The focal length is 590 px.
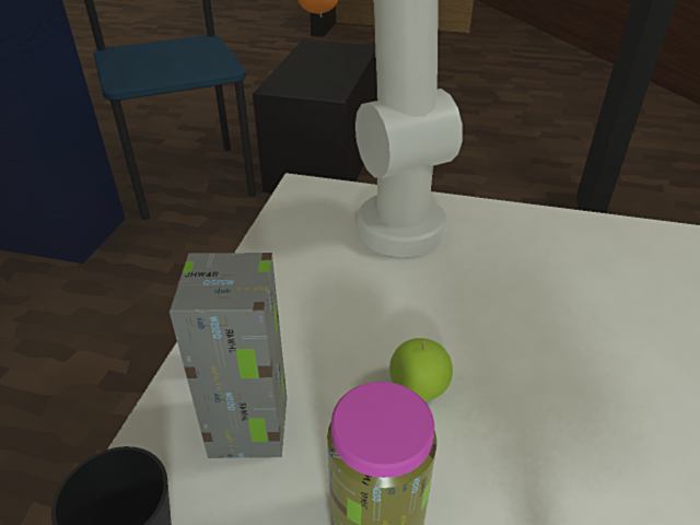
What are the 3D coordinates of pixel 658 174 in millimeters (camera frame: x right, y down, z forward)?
(1195, -341, 2268)

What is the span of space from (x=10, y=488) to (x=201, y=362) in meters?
1.047

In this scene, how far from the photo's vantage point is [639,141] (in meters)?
2.481

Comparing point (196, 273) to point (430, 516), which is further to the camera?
point (430, 516)

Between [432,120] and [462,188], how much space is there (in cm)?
150.5

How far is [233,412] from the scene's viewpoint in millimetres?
521

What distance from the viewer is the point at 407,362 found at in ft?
1.930

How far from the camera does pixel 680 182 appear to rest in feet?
7.294

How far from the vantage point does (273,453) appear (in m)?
0.561

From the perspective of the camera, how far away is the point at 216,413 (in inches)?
20.56

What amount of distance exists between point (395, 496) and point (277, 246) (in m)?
0.479

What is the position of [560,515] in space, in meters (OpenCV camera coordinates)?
(0.187, 0.225, 0.521)

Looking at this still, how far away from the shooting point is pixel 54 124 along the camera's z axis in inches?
63.48

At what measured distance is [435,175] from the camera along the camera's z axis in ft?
7.409

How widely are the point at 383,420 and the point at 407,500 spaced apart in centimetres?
5.9

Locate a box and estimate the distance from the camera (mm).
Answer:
(232, 352), 473 mm

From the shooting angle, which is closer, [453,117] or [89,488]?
[89,488]

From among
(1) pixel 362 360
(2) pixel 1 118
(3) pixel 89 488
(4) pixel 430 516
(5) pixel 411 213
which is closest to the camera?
(3) pixel 89 488

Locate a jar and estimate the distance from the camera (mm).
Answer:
(381, 456), 396 mm
